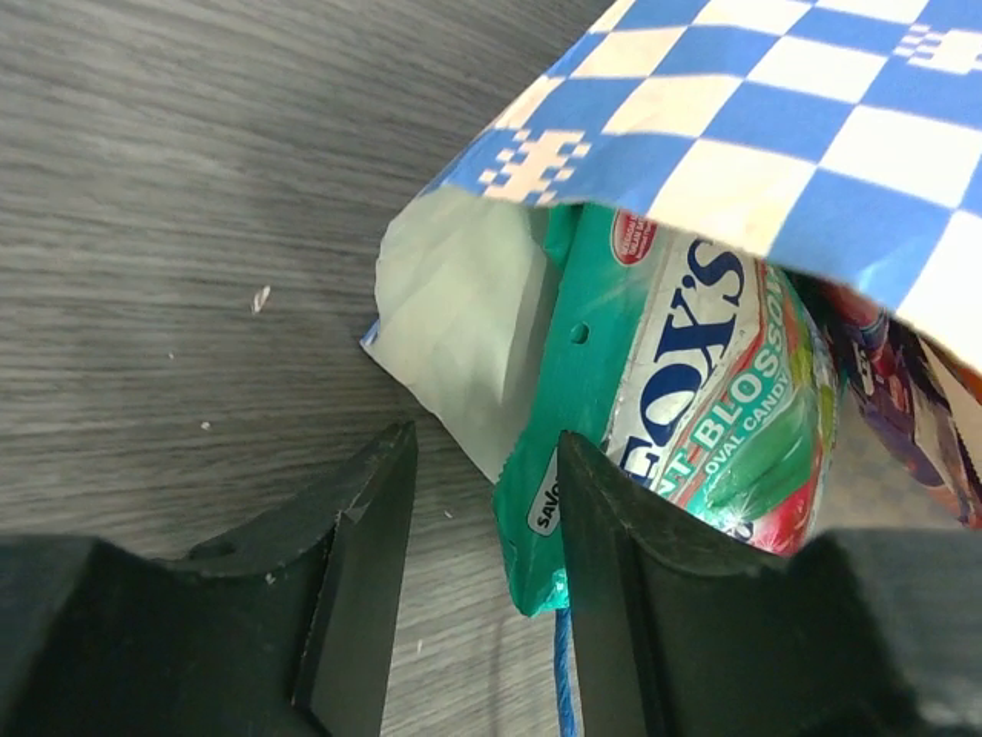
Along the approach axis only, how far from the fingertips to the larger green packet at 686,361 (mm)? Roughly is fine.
10 mm
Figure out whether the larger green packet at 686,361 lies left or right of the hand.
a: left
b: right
b
